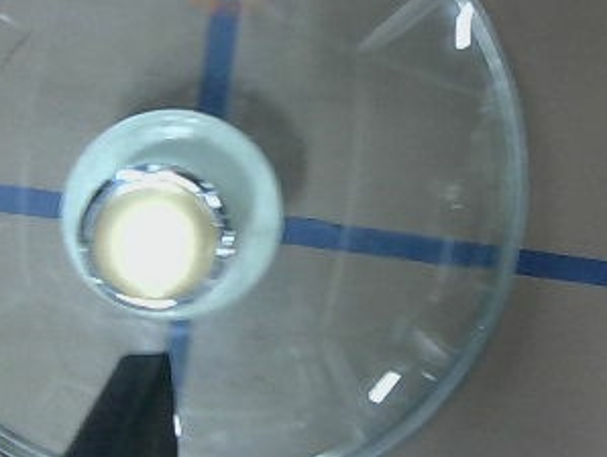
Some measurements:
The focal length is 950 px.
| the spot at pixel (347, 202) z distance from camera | 0.333m |
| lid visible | True |
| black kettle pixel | No black kettle in this image |
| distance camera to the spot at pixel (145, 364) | 0.143m |
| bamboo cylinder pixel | No bamboo cylinder visible |
